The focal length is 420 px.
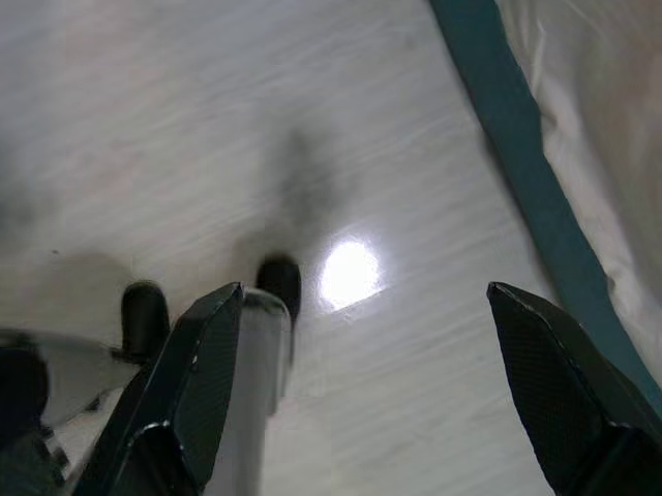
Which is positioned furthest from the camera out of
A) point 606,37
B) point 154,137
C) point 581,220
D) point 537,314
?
point 154,137

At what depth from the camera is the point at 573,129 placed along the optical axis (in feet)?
1.272

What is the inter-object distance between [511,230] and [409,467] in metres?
0.407

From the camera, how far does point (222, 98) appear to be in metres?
0.625

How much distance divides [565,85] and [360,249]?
345 millimetres

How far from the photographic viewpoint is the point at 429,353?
25.55 inches

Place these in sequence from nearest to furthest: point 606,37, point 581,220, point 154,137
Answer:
point 606,37 < point 581,220 < point 154,137

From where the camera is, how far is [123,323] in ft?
2.061

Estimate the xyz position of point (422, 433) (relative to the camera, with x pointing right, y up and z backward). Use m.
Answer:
(0.144, -0.301, -0.662)

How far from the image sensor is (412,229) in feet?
2.092

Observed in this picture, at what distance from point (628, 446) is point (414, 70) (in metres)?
0.639

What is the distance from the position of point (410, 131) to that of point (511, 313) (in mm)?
569

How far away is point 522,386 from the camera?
9.1 centimetres

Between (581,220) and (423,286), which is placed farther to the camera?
(423,286)

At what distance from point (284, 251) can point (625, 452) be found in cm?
58.5

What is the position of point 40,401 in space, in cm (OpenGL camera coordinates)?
(-25.4, -13.8, -36.5)

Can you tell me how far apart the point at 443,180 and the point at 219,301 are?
0.582 metres

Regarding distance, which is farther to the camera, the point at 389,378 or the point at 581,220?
the point at 389,378

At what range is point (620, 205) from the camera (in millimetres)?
377

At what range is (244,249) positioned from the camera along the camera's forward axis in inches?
25.09

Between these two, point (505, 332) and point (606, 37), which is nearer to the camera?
point (505, 332)

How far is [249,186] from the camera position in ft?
2.068

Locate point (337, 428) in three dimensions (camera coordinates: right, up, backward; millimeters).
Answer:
(10, -292, -659)
